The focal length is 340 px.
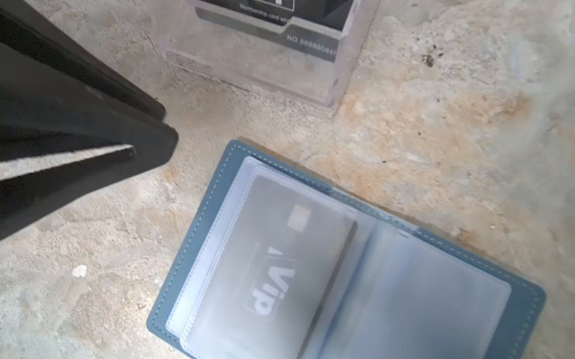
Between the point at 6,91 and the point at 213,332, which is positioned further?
the point at 213,332

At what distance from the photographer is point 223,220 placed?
173 mm

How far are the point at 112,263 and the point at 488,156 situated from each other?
20.1cm

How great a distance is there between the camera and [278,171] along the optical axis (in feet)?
0.56

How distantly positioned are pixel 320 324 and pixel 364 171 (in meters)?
0.07

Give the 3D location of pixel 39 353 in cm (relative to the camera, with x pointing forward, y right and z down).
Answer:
(18.1, -14.2, 9.3)

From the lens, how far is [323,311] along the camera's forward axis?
158 mm

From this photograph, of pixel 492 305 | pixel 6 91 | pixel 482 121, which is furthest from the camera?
pixel 482 121

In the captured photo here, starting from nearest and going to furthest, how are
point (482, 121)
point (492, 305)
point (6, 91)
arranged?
point (6, 91), point (492, 305), point (482, 121)

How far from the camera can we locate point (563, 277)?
0.16m

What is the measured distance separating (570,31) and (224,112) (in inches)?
6.77

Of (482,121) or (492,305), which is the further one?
(482,121)

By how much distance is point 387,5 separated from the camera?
0.625 feet

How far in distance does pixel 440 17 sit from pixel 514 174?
0.08m

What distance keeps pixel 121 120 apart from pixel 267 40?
0.11m

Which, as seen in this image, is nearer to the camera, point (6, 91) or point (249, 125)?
point (6, 91)

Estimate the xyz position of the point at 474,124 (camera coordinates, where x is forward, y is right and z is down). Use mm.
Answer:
(175, 89, -24)

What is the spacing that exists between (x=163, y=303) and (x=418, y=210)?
13.6 cm

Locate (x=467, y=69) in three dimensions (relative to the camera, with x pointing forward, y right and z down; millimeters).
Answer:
(180, 87, -50)

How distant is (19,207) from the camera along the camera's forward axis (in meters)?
0.10

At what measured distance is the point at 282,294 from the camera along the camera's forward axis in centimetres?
16.2

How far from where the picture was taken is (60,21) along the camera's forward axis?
0.704ft

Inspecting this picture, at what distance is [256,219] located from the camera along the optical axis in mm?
169
